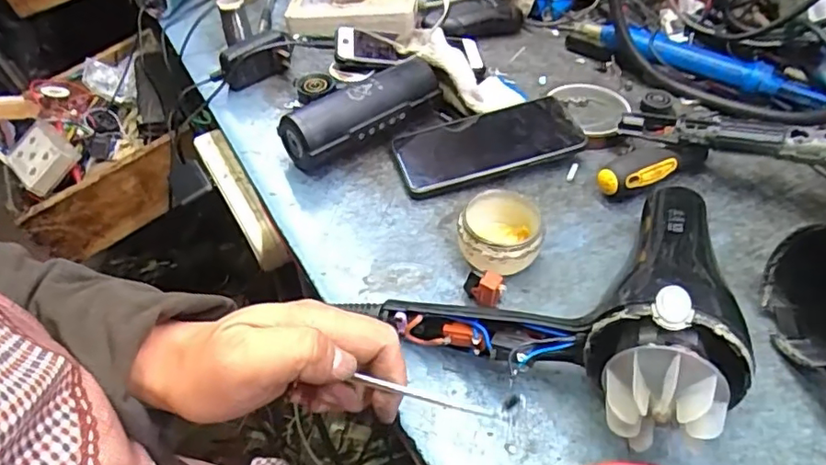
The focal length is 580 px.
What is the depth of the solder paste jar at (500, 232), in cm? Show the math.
Edge pixels: (457, 232), (544, 232)
Physical size across the line of sight: about 6.6 cm
Size in the image = 544 - 457 = 87 px
Distance from the camera = focal length * physical size / size in the image = 580 * 6.6 / 87 = 44.0 cm
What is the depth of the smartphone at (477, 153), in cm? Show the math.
Edge pixels: (398, 171), (572, 120)
Physical size across the line of sight: about 16.4 cm
Size in the image = sqrt((572 - 398)^2 + (171 - 120)^2) = 181 px
Distance from the camera = focal length * physical size / size in the image = 580 * 16.4 / 181 = 52.6 cm
